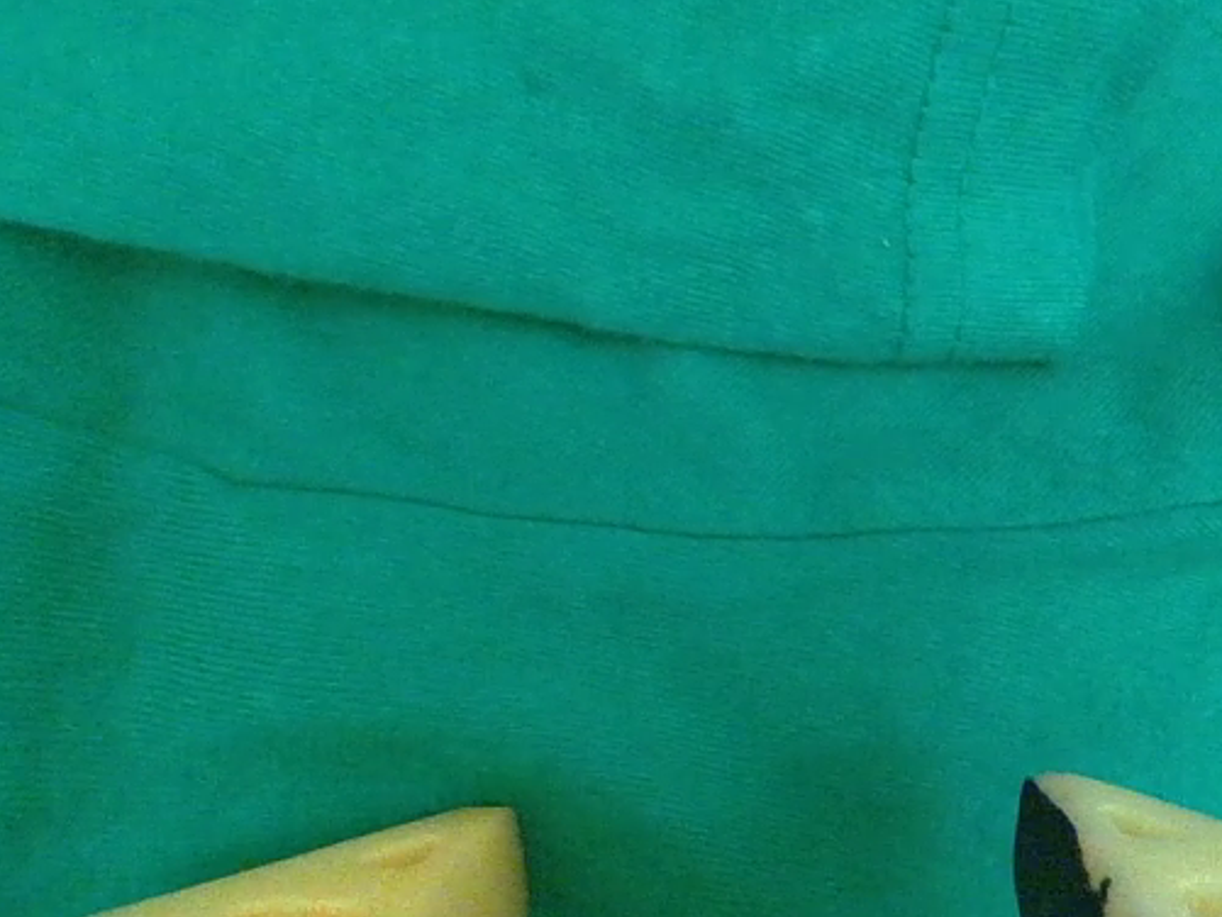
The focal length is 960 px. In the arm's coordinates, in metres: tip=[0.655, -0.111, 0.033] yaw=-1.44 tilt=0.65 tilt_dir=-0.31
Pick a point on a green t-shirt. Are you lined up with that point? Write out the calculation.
Green t-shirt: pixel (718, 249)
Going straight down, the gripper lands at: (747, 811)
Offset right in the image ≈ -0.004 m
Offset up in the image ≈ 0.058 m
Image right, in the arm's axes = (cos(yaw), sin(yaw)) = (cos(-1.44), sin(-1.44)) = (0.130, -0.991)
Image up, in the arm's axes = (-sin(yaw), cos(yaw)) = (0.991, 0.130)
Move = offset right × image right + offset up × image up = -0.004 × (0.130, -0.991) + 0.058 × (0.991, 0.130) = (0.057, 0.012) m
Goal = tip + move = (0.655, -0.111) + (0.057, 0.012) = (0.712, -0.099) m
Length of the move = √(0.057² + 0.012²) = 0.058 m
Lined up (within 0.02 m)? 0.058 ≥ 0.02, so no
